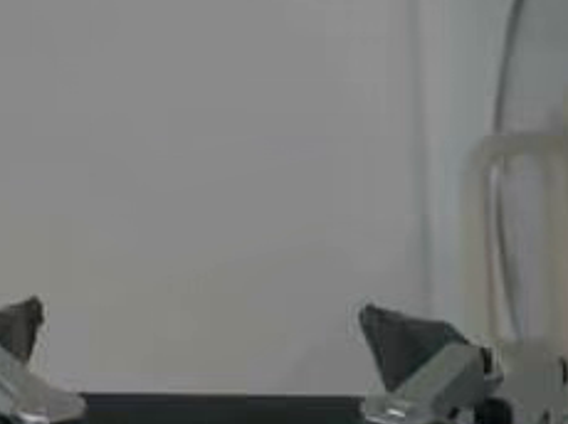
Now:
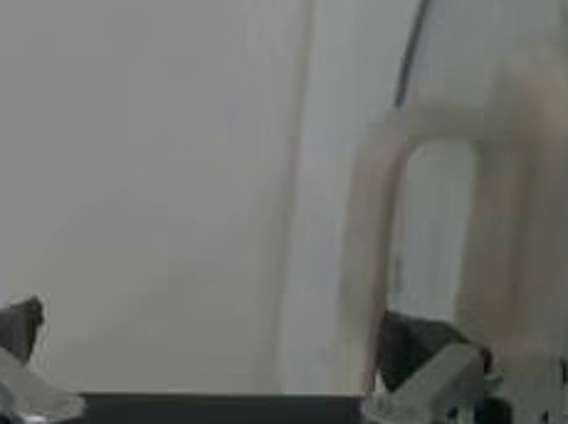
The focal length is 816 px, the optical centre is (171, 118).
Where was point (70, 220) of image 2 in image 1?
[249, 279]
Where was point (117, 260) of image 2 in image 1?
[291, 309]
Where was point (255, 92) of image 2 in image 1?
[387, 156]
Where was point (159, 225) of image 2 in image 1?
[322, 276]
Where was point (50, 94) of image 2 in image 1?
[223, 178]
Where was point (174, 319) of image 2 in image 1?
[345, 356]
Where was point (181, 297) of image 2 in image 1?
[349, 336]
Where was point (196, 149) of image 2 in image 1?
[345, 209]
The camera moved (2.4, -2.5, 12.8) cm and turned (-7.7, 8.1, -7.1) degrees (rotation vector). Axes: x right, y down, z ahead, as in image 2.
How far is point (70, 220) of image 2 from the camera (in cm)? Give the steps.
In image 1: (249, 279)
Lens distortion: small
Without the rotation = (249, 279) rotated by (7.7, -8.1, 7.1) degrees = (120, 168)
Shift in y = 168 − 220 = -52 px
Pixels from centre = 168 − 118 = 50 px
Depth = (focal length × move down − pixels from centre × move ahead) ÷ shift = (816 × (-2.5) − 50 × 12.8) ÷ (-52) = (-2040 − 640) ÷ (-52) = -2680 ÷ (-52) = 51.5 cm
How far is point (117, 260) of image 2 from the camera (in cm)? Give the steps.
In image 1: (291, 309)
Lens distortion: small
Without the rotation = (291, 309) rotated by (7.7, -8.1, 7.1) degrees = (157, 201)
Shift in y = 201 − 260 = -59 px
Pixels from centre = 201 − 118 = 83 px
Depth = (focal length × move down − pixels from centre × move ahead) ÷ shift = (816 × (-2.5) − 83 × 12.8) ÷ (-59) = (-2040 − 1062.4) ÷ (-59) = -3102.4 ÷ (-59) = 52.6 cm
